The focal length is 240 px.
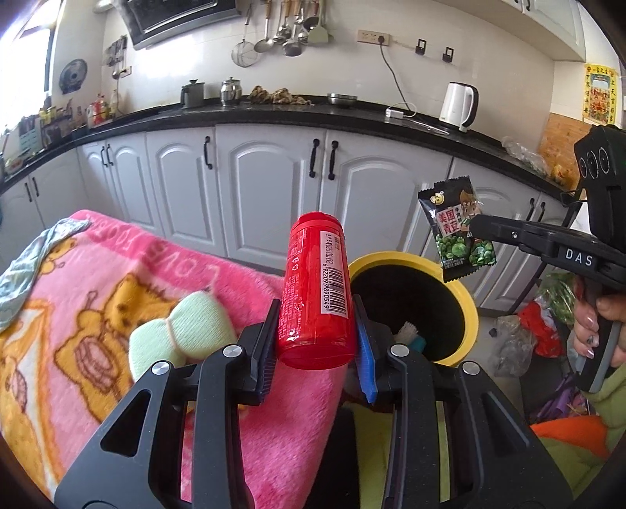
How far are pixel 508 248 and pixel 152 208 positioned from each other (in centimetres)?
162.6

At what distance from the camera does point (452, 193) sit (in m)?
0.167

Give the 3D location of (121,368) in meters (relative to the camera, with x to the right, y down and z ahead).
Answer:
(-0.221, 0.138, 0.187)

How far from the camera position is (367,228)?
0.823 metres

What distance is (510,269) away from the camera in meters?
0.752

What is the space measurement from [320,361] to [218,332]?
0.154 meters

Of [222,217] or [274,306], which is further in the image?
[222,217]

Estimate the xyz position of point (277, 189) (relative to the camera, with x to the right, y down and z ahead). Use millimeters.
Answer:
(-122, -207, 815)

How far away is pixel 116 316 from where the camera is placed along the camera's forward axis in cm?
23.4

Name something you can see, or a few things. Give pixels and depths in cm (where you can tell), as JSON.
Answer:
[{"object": "yellow-rimmed trash bin", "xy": [467, 301], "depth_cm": 39.0}, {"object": "pale green rolled cloth", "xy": [183, 333], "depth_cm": 20.1}, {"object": "red plastic bottle", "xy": [317, 289], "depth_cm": 10.2}, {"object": "packet", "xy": [454, 223], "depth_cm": 16.6}, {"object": "pink blanket", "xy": [98, 282]}]

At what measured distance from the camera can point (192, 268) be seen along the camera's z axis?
33.8 centimetres

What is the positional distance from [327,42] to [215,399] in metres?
1.288

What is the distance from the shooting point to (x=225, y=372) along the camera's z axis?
0.217 ft

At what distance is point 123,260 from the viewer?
0.326 metres

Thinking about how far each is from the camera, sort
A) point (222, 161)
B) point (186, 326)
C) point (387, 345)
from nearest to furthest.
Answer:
point (387, 345)
point (186, 326)
point (222, 161)

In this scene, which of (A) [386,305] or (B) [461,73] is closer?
(A) [386,305]

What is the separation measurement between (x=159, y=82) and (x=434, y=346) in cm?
202.9

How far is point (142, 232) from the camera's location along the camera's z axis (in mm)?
385
